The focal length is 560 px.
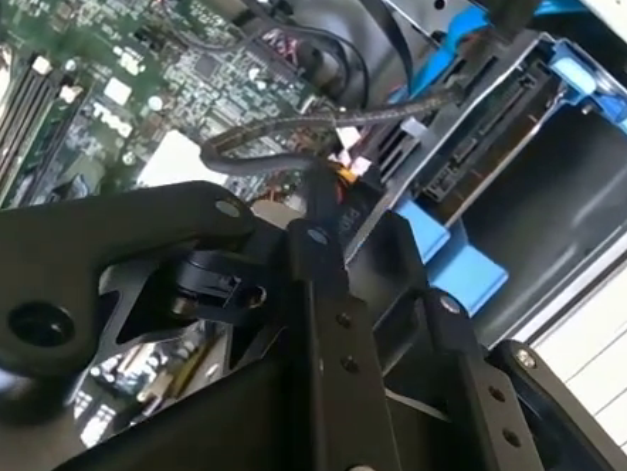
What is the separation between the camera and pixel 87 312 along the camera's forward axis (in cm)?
7.6

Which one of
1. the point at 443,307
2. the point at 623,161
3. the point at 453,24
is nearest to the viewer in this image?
the point at 443,307

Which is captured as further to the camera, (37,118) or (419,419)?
(37,118)

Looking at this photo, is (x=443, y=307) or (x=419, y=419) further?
(x=443, y=307)

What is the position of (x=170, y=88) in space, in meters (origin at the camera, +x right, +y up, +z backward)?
(-0.085, 0.088, -0.340)

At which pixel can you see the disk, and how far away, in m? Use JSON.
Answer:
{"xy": [487, 146], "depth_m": 0.203}

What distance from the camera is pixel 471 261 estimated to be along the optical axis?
0.216 metres

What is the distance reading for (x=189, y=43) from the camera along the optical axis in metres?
0.324

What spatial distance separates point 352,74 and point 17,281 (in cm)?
28.0

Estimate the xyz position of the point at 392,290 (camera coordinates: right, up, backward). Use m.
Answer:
(0.019, -0.013, -0.132)

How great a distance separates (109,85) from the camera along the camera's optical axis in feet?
1.126

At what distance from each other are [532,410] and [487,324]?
133mm

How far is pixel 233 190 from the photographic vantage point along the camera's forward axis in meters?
0.359

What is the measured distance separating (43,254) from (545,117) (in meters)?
0.173

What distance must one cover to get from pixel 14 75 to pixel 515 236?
0.997 ft

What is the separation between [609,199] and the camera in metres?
0.221

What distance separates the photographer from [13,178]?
343mm

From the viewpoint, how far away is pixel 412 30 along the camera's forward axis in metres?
0.249
